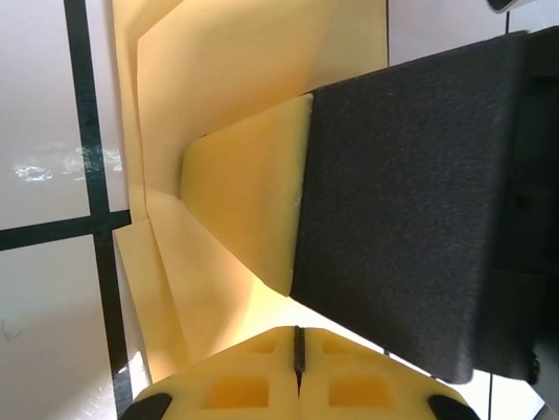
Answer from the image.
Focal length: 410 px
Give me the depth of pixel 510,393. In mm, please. Its depth is about 261 mm.
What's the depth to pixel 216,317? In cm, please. It's about 11.2 cm away.
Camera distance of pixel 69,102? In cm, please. Roughly 8.3 cm from the viewpoint.
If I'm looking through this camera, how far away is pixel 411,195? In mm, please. Looks like 65 mm.
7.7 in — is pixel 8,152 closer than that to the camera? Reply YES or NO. YES
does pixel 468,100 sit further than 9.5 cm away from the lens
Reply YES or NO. NO
